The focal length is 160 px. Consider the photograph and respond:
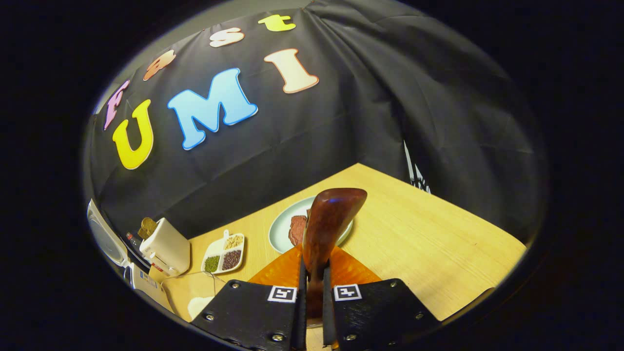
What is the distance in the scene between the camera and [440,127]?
16.68 inches

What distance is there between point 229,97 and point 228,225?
549 mm

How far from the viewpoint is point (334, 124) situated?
23.34 inches

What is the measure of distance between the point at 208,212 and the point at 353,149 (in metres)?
0.681

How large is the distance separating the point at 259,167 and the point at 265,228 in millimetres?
283

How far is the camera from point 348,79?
0.553m

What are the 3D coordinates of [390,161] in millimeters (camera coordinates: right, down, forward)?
(346, -87, 647)

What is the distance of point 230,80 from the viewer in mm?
455

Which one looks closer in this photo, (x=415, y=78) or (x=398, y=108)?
(x=415, y=78)

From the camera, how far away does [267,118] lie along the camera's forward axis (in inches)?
21.29

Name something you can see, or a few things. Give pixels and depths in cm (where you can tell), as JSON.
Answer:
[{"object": "reddish-brown wooden spoon", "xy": [325, 229], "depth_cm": 7.9}, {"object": "light green round plate", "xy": [282, 228], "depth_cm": 35.0}, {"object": "white toaster", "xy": [165, 246]}, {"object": "pale wooden table", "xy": [438, 253]}]

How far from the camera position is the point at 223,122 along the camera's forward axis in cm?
49.4

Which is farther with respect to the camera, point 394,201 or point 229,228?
point 229,228

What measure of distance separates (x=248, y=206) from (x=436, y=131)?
820 mm

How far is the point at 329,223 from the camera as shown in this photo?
7.8 cm

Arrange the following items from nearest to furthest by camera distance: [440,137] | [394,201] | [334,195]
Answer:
1. [334,195]
2. [394,201]
3. [440,137]

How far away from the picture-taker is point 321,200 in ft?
0.255

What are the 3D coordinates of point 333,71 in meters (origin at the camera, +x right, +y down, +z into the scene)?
(0.090, -0.538, 0.540)
